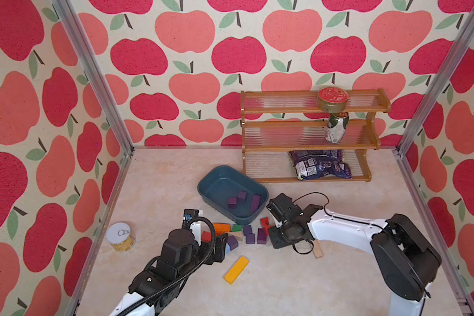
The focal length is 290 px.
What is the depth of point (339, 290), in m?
0.860
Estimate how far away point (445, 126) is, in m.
1.006
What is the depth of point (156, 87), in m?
1.050
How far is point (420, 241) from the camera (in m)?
0.521
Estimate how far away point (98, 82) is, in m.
0.995
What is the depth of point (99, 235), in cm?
102.3
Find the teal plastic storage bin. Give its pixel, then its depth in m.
(226, 189), 1.087 m
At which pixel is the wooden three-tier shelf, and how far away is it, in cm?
(288, 136), 122.0 cm
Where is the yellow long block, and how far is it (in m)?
(236, 270), 0.892 m
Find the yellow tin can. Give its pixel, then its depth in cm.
(120, 234), 91.2 cm
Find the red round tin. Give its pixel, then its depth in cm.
(331, 100), 91.2 cm
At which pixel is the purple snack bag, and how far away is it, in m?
(308, 164), 1.073 m
